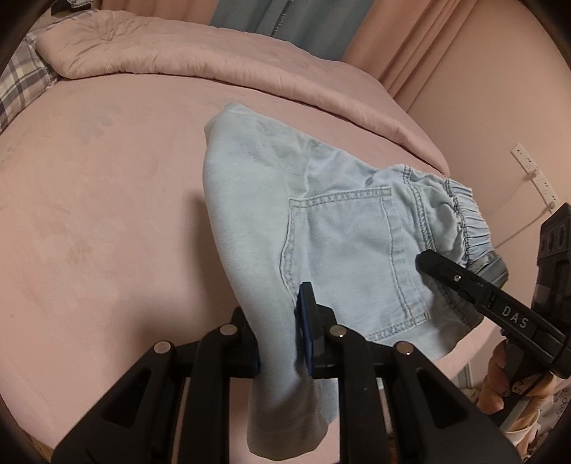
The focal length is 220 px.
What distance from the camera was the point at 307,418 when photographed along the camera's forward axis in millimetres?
71

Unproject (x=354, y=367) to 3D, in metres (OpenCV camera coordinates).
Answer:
(0.021, 0.042, 0.057)

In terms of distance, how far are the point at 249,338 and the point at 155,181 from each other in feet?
0.77

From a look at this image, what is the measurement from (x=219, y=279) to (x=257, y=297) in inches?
4.67

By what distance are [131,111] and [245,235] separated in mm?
387

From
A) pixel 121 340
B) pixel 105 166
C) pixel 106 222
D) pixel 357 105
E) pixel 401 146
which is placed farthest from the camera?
pixel 401 146

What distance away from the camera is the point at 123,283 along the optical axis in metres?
0.16

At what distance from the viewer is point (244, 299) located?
0.305ft

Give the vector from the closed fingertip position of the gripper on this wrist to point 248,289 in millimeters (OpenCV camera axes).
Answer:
(-17, -10, -35)

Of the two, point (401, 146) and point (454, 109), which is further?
point (454, 109)

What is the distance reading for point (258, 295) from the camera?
9.4 cm

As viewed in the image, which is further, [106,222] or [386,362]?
[106,222]

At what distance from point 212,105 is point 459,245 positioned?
1.500ft

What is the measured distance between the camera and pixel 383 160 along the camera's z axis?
1.714 ft

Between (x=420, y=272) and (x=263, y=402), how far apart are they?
0.466 ft

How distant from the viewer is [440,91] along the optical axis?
1.01 meters

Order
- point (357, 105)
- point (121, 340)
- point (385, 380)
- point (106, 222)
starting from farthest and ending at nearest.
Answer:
1. point (357, 105)
2. point (106, 222)
3. point (121, 340)
4. point (385, 380)

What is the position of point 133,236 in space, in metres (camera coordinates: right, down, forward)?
(-0.157, 0.003, 0.184)

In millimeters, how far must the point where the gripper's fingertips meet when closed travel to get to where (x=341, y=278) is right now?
36

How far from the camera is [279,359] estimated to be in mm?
80

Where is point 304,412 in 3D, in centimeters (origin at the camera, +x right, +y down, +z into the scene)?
(0.8, 7.8, 7.2)

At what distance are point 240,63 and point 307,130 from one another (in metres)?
0.27

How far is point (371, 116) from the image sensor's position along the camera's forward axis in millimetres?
577

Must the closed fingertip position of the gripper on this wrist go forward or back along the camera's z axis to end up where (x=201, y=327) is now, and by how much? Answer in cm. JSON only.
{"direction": "forward", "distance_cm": 3.6}

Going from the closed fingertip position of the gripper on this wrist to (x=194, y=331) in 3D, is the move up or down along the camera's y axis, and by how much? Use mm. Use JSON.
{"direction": "down", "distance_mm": 49}

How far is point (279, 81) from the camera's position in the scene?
470 mm

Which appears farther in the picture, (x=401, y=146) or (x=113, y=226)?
(x=401, y=146)
